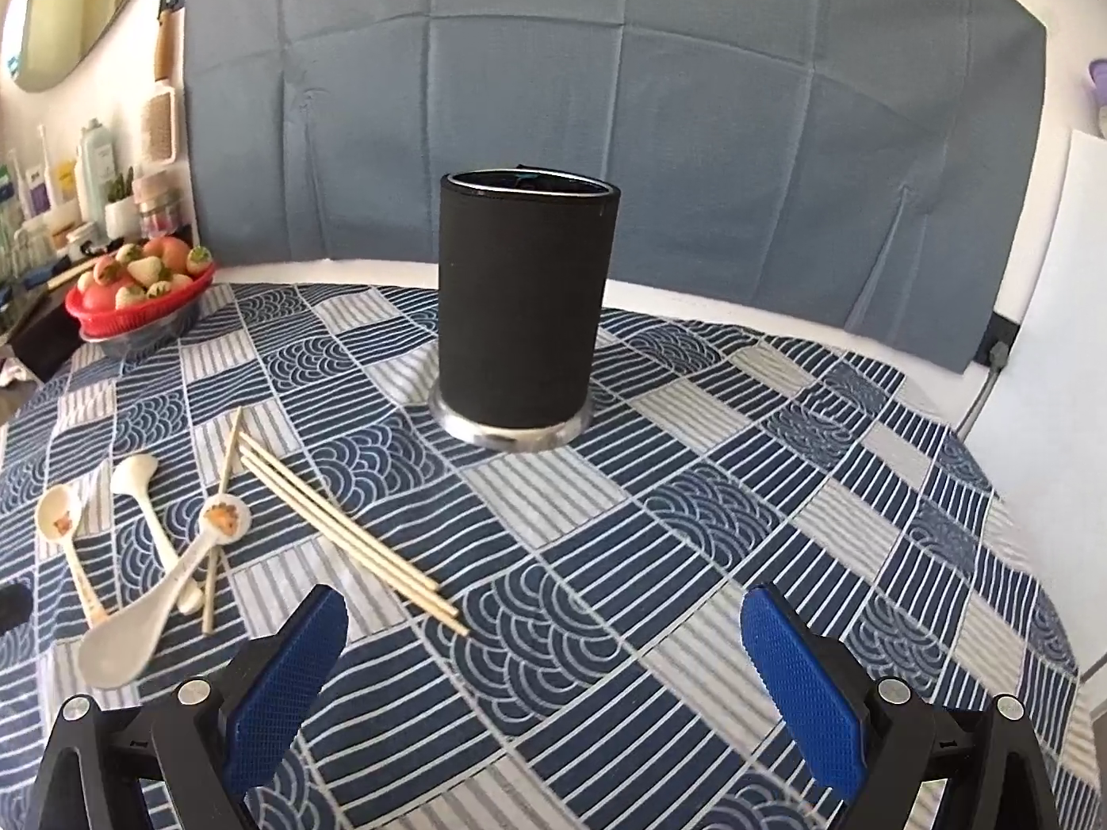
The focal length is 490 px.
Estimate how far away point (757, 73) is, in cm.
35.9
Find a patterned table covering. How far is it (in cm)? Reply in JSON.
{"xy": [599, 752], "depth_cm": 17.3}
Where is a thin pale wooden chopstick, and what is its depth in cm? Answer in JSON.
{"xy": [330, 527], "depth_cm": 24.6}
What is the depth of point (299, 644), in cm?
8.6
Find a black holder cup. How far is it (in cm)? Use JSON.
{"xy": [523, 237], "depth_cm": 23.3}
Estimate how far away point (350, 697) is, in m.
0.179
